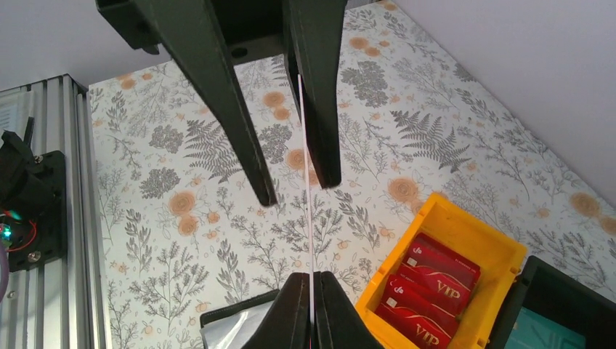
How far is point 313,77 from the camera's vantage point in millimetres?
100

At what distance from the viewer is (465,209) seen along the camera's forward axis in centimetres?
46.1

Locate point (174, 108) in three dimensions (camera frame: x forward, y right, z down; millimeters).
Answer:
(583, -253, -129)

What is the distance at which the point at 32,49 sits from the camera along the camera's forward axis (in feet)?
1.90

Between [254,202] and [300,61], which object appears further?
[254,202]

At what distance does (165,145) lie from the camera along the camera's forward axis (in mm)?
538

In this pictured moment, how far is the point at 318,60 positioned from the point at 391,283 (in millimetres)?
352

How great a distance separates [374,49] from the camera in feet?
2.16

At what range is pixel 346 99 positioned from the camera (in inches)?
22.94

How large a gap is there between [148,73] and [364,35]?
46.5cm

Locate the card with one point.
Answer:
(308, 219)

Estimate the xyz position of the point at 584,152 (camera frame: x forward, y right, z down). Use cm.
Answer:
(46.7, 41.6, -3.8)

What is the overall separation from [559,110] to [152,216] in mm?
645

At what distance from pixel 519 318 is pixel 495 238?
4.02 inches

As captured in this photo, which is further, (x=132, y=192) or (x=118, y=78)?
(x=118, y=78)

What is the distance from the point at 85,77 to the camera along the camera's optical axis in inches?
25.87

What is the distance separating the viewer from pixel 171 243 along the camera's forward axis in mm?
445

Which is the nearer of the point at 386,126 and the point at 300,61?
the point at 300,61
